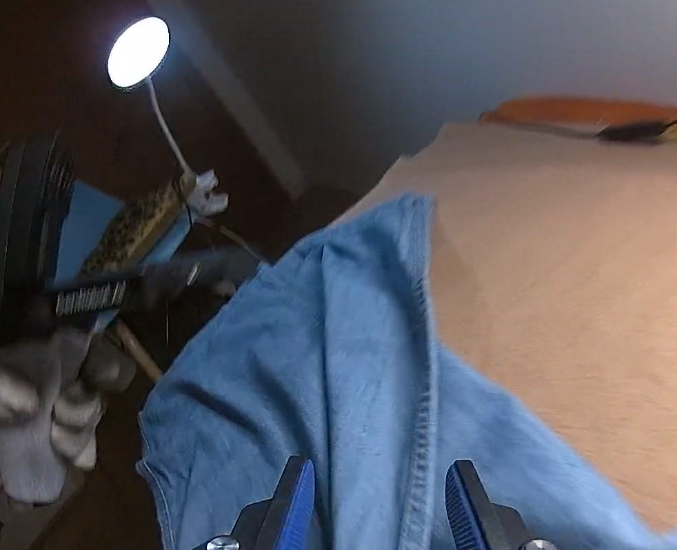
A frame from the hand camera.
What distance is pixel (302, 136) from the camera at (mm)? 1314 millimetres
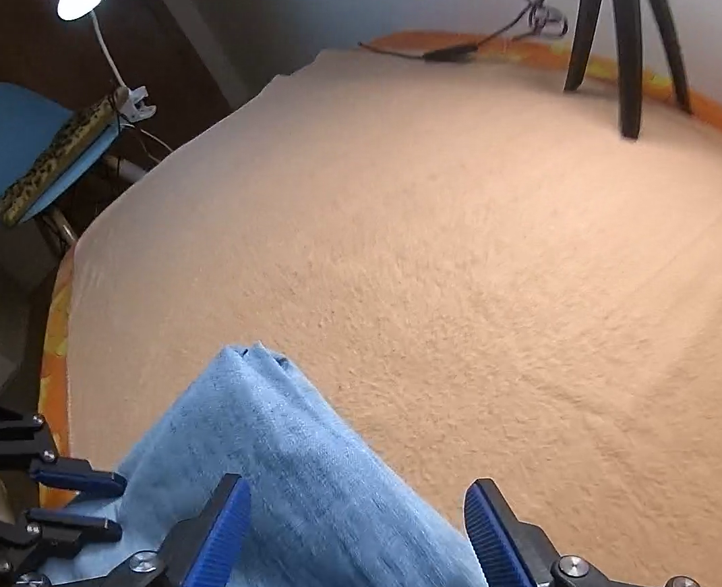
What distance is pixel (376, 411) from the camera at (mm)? 170 millimetres
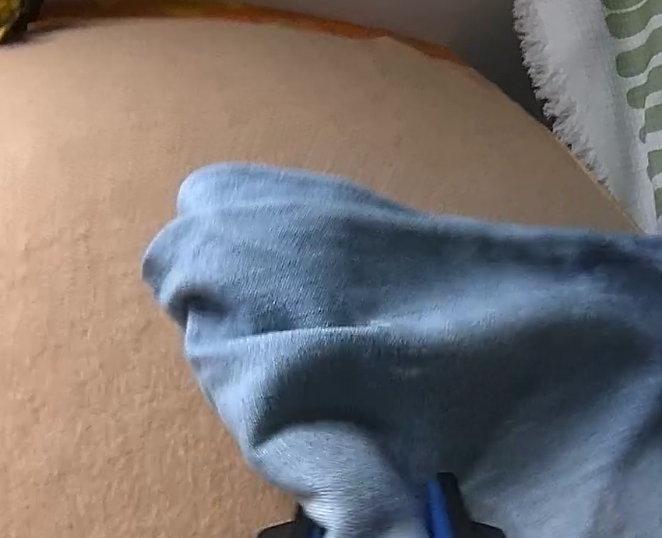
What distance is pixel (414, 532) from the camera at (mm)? 93 millimetres
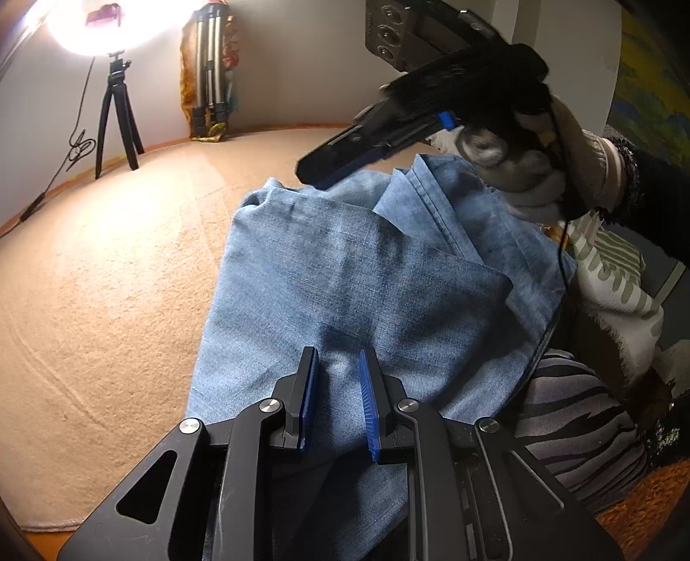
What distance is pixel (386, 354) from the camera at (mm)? 117 millimetres
